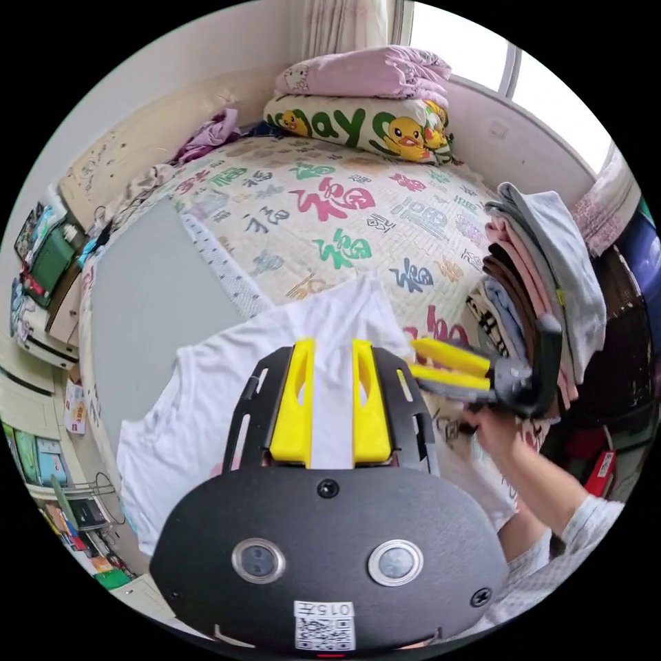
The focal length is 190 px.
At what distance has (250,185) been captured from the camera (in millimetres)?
508

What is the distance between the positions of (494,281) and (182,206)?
3.253ft

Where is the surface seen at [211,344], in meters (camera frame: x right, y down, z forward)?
(-0.209, 0.012, 0.294)

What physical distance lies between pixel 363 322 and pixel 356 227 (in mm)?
250

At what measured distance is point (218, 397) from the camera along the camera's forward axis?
0.870ft

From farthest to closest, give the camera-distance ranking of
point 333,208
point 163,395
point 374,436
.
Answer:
point 333,208
point 163,395
point 374,436

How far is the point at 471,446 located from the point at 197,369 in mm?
490

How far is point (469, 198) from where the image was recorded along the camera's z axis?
1.791ft

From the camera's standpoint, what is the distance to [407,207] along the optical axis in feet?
1.505

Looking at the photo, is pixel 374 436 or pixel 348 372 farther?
pixel 348 372

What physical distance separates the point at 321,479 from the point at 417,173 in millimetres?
956

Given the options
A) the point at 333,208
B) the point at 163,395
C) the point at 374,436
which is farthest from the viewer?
the point at 333,208

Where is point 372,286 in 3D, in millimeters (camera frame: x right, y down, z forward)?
(74, -96, 353)

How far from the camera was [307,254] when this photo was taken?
379 mm

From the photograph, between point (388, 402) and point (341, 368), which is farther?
point (341, 368)

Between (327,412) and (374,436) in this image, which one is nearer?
(374,436)

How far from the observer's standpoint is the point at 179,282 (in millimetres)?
349

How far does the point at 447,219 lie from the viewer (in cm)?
45.3

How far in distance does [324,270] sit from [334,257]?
0.125 feet

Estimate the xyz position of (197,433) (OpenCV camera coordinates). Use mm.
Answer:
(-220, 155, 243)

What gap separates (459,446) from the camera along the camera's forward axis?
9.92 inches

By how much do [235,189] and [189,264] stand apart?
36.6cm

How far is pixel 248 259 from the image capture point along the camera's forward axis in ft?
1.235
